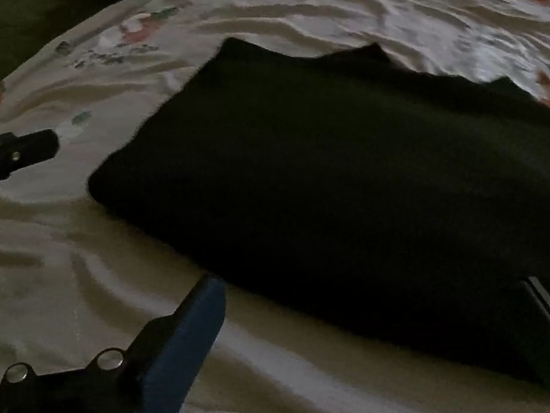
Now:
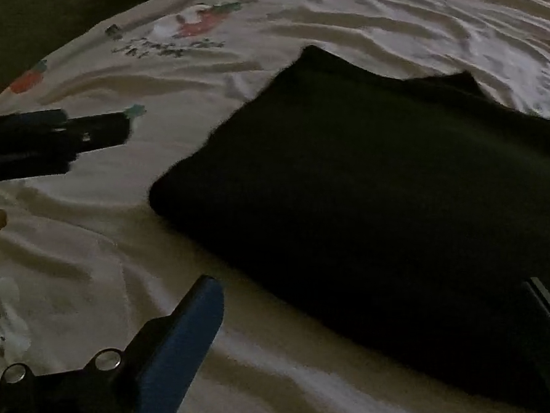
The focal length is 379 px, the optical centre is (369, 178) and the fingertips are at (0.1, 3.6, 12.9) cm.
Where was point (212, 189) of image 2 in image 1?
[141, 176]
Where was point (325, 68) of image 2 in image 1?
[242, 56]
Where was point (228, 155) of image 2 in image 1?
[154, 142]
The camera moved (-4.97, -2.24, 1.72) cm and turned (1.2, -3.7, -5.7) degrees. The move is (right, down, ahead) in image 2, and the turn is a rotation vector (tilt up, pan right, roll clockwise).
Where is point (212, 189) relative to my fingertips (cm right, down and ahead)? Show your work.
In image 1: (141, 176)
Lens distortion: too large to triangulate
Estimated depth ≈ 23.9 cm
Right of the camera ≈ -10.5 cm
Down from the camera ≈ 0.7 cm
From the fingertips = (right, down, depth) - fingertips = (-10.5, 0.7, 23.9) - (0.1, 3.6, 12.9) = (-10.6, -2.9, 11.0) cm
Would the fingertips close on that exact spot? no
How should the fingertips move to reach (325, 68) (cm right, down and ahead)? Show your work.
In image 1: (242, 56)
Lens distortion: too large to triangulate
Estimated depth ≈ 34.2 cm
Right of the camera ≈ -4.1 cm
Down from the camera ≈ -10.3 cm
From the fingertips = (right, down, depth) - fingertips = (-4.1, -10.3, 34.2) - (0.1, 3.6, 12.9) = (-4.2, -13.9, 21.3) cm
Would the fingertips close on that exact spot? no
